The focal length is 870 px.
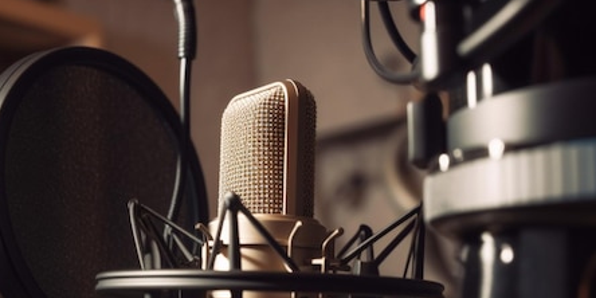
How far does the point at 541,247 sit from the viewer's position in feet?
0.80

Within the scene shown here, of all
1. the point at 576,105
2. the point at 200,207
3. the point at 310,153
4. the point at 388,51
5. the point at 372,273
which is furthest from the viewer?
the point at 388,51

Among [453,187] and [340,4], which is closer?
[453,187]

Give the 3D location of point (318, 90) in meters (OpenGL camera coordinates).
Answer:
(0.03, 0.09, -1.29)

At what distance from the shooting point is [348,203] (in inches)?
49.1

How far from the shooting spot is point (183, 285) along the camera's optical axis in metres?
0.33

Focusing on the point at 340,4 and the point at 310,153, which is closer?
the point at 310,153

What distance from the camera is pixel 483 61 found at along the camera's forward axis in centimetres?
26

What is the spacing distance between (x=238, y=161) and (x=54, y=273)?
12 centimetres

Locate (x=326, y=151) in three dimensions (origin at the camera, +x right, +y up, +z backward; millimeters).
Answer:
(43, -3, -1307)

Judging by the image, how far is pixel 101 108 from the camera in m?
0.54

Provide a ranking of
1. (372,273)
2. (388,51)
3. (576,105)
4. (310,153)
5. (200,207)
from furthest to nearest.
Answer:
(388,51) → (200,207) → (310,153) → (372,273) → (576,105)

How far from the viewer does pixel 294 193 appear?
45 centimetres

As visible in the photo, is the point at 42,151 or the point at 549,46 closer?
the point at 549,46

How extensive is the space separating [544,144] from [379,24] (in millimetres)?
896

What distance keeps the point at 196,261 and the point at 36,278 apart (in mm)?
84

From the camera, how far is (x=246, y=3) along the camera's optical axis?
1.50m

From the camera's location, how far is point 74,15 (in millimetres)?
1316

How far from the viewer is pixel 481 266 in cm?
26

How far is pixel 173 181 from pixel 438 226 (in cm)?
32

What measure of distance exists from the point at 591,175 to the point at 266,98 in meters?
0.25

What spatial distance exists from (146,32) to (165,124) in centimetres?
94

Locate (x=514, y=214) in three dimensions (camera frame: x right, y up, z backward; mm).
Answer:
(61, -18, -245)
